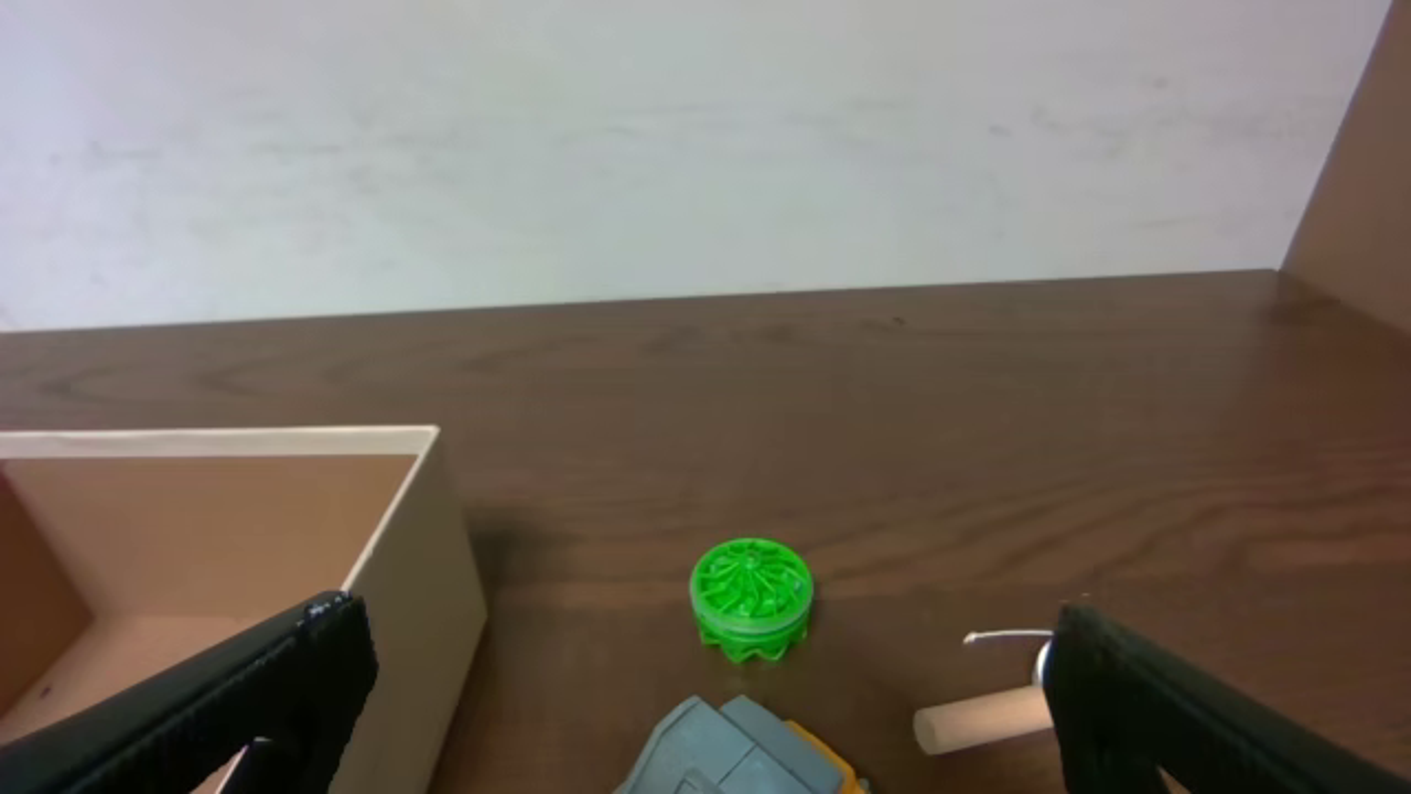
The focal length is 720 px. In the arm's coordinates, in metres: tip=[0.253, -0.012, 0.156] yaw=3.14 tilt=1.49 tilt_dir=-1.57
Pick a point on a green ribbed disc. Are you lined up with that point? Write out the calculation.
Green ribbed disc: at (752, 581)
Where the gripper would land, going straight down: below the picture
Offset right in the picture ≈ 0.011 m
Offset up in the picture ≈ 0.156 m
Picture right, in the arm's axes = (cos(yaw), sin(yaw)) = (cos(3.14), sin(3.14)) = (-1.000, 0.002)
Picture up, in the arm's axes = (-sin(yaw), cos(yaw)) = (-0.002, -1.000)
Move = offset right × picture right + offset up × picture up = 0.011 × (-1.000, 0.002) + 0.156 × (-0.002, -1.000) = (-0.011, -0.156) m
Target = tip + move = (0.253, -0.012) + (-0.011, -0.156) = (0.242, -0.168) m
Distance to move = √((-0.011)² + (-0.156)²) = 0.156 m
Lined up (within 0.02 m)? 0.156 ≥ 0.02, so no
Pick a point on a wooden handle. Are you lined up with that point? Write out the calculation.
Wooden handle: at (993, 717)
Where the gripper would land, going straight down: below the picture
Offset right in the picture ≈ 0.092 m
Offset up in the picture ≈ 0.099 m
Picture right, in the arm's axes = (cos(yaw), sin(yaw)) = (cos(3.14), sin(3.14)) = (-1.000, 0.002)
Picture up, in the arm's axes = (-sin(yaw), cos(yaw)) = (-0.002, -1.000)
Move = offset right × picture right + offset up × picture up = 0.092 × (-1.000, 0.002) + 0.099 × (-0.002, -1.000) = (-0.092, -0.099) m
Target = tip + move = (0.253, -0.012) + (-0.092, -0.099) = (0.161, -0.111) m
Distance to move = √((-0.092)² + (-0.099)²) = 0.135 m
Lined up (within 0.02 m)? 0.135 ≥ 0.02, so no
